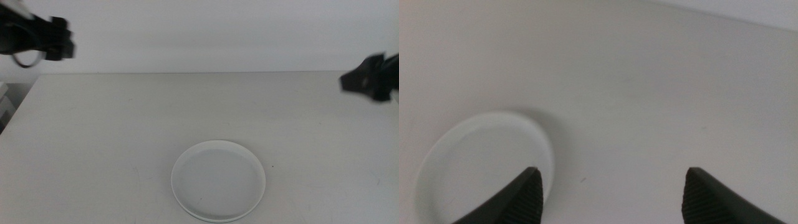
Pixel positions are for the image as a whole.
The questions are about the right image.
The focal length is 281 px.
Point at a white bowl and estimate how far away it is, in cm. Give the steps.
Pixel: (486, 165)
Edges: (417, 179), (552, 150)
Size in the image = sqrt((552 - 417)^2 + (179 - 150)^2) = 138 px
Physical size: about 18.6 cm
Distance from the camera = focal length * physical size / size in the image = 281 * 18.6 / 138 = 37.9 cm
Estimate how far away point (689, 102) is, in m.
0.425
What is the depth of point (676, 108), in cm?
42.4
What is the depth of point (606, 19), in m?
0.518
